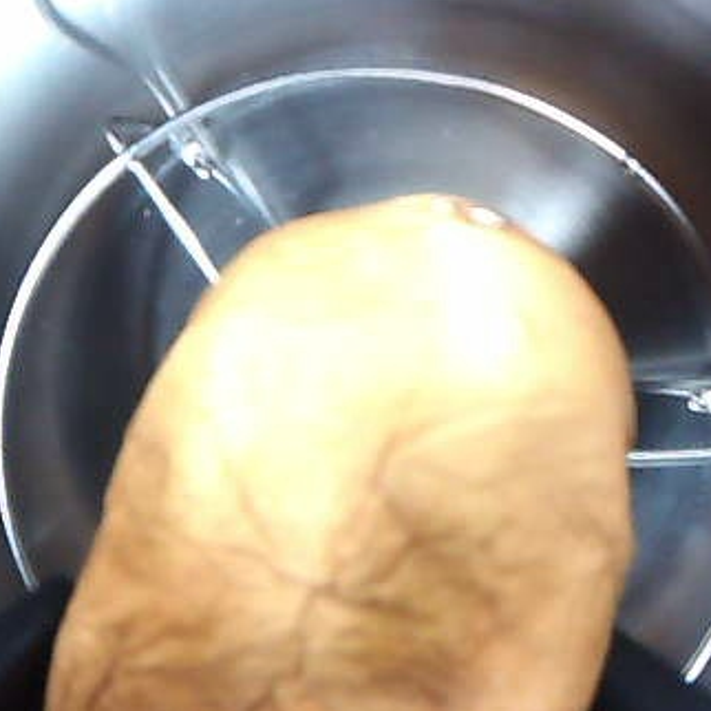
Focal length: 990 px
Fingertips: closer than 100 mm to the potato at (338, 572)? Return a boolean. true
